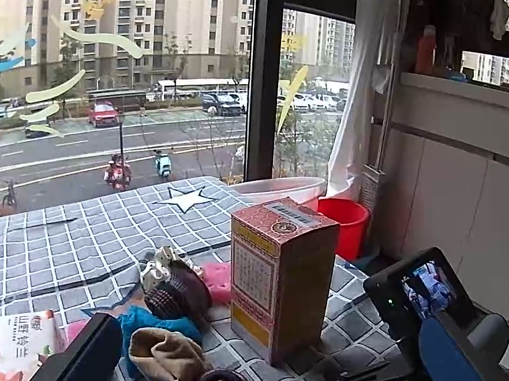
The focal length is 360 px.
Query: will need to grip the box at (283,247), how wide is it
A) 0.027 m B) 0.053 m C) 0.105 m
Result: C)
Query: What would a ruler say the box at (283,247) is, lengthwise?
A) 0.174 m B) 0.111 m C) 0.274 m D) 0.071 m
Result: A)
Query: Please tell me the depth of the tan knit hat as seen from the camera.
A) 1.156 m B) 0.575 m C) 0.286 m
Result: C)
